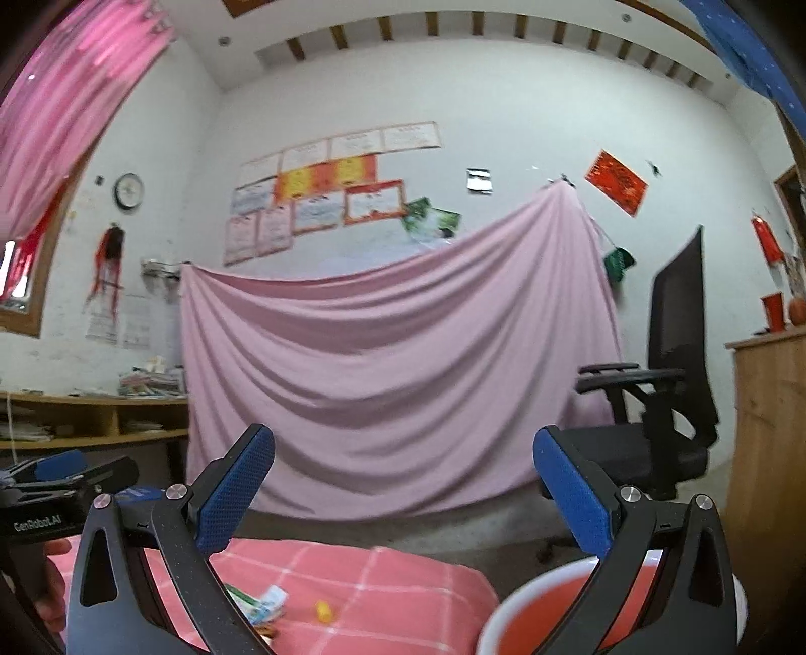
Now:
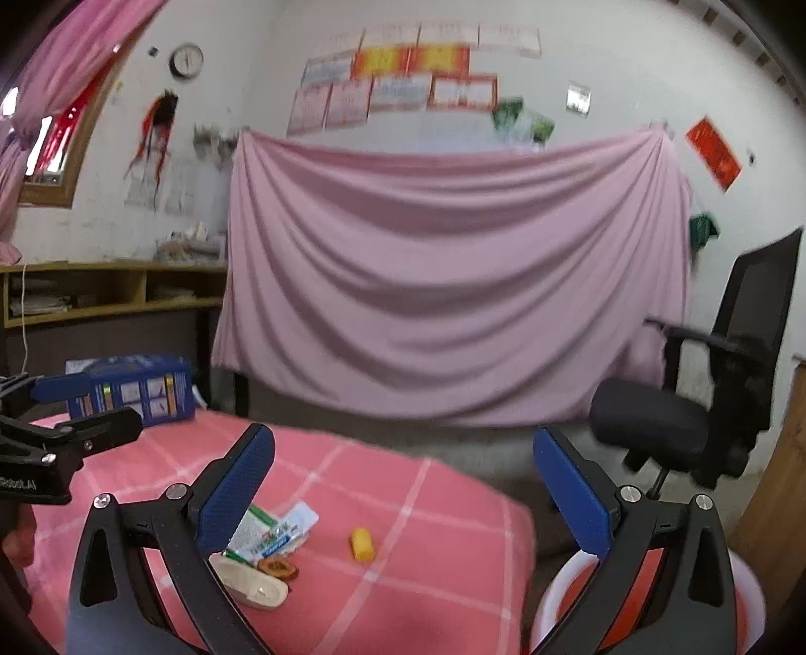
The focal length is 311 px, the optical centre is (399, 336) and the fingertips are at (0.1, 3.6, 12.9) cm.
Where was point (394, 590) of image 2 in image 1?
[352, 638]
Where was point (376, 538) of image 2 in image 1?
[335, 606]
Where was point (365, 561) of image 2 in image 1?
[327, 621]
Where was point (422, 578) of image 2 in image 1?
[373, 628]
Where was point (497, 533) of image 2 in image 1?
[437, 592]
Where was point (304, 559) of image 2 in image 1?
[282, 624]
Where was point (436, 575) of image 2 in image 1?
[383, 625]
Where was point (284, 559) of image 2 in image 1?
[266, 624]
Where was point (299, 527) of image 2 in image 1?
[276, 602]
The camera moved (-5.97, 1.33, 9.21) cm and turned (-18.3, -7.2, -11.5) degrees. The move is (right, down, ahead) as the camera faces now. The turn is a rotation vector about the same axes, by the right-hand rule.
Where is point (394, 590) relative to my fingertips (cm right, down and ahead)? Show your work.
In image 1: (352, 638)
Lens distortion: too large to triangulate
Depth by eye: about 15.9 cm
Right of the camera: about -0.4 cm
Down from the camera: about 17.3 cm
From the fingertips = (right, down, depth) - fingertips = (-0.4, 17.3, 15.9) - (0.1, 3.6, 12.9) = (-0.5, 13.7, 3.0) cm
Between the fingers? no
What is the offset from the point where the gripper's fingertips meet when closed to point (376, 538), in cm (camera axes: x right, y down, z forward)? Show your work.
In image 1: (335, 606)
Lens distortion: too large to triangulate
Depth by eye: about 21.8 cm
Right of the camera: about -1.9 cm
Down from the camera: about 16.8 cm
From the fingertips = (right, down, depth) - fingertips = (-1.9, 16.8, 21.8) - (0.1, 3.6, 12.9) = (-2.0, 13.2, 8.9) cm
Between the fingers? no
